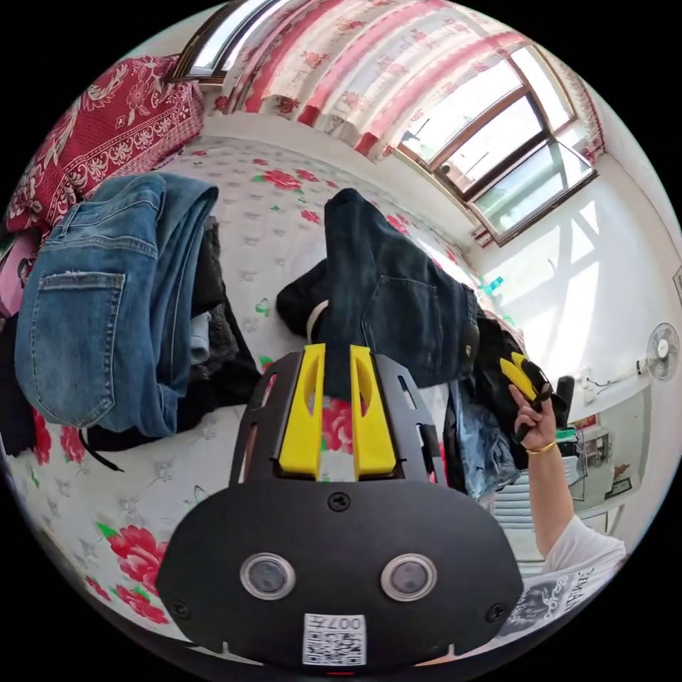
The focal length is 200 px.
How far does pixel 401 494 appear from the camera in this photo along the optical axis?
0.156 ft
